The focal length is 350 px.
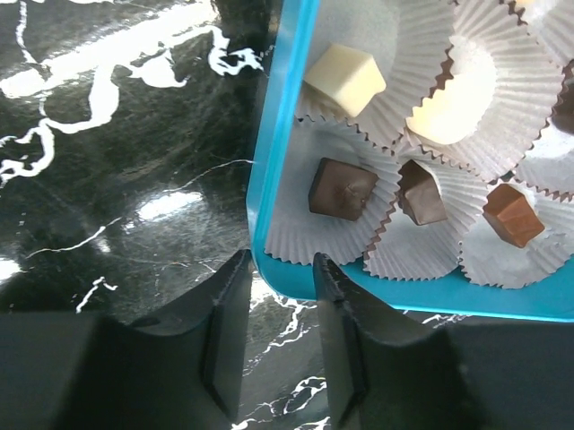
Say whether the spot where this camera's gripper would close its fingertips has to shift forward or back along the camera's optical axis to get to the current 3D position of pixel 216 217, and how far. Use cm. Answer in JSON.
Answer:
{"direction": "forward", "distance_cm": 3.8}

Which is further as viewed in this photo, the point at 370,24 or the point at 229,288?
the point at 370,24

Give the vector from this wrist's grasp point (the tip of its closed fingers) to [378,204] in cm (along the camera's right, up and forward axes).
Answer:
(4.4, 2.6, 1.3)

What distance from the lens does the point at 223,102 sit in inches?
6.45

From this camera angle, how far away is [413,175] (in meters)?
0.164

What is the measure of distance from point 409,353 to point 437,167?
0.143m

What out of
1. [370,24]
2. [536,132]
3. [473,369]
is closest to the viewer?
[473,369]

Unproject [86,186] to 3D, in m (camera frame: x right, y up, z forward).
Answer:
(-0.099, 0.016, 0.171)

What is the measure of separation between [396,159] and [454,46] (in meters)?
0.053

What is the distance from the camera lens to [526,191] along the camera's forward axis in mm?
178

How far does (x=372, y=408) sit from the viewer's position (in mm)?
64

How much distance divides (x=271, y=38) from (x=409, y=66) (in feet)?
0.201

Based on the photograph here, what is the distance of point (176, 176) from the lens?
0.175 metres

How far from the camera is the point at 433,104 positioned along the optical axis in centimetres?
15.2

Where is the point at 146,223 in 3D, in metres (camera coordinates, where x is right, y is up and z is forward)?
(-0.074, -0.003, 0.183)

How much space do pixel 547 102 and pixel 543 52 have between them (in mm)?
21

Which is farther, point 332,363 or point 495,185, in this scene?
point 495,185

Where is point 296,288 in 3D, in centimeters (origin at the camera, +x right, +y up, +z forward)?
(0.3, -3.0, 15.0)

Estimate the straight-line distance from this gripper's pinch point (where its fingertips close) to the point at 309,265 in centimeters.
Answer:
2.3

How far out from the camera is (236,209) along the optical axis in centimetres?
18.7

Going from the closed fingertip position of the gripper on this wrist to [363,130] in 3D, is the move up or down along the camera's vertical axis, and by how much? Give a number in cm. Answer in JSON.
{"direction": "up", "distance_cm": 5.7}

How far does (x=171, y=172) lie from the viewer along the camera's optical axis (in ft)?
0.571

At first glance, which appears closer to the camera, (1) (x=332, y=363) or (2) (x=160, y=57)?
(1) (x=332, y=363)

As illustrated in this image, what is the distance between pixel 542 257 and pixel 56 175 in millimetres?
250

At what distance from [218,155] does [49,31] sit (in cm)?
8.4

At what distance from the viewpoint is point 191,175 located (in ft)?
0.577

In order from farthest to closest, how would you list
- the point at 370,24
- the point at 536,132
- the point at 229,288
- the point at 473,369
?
the point at 536,132 > the point at 370,24 > the point at 229,288 > the point at 473,369
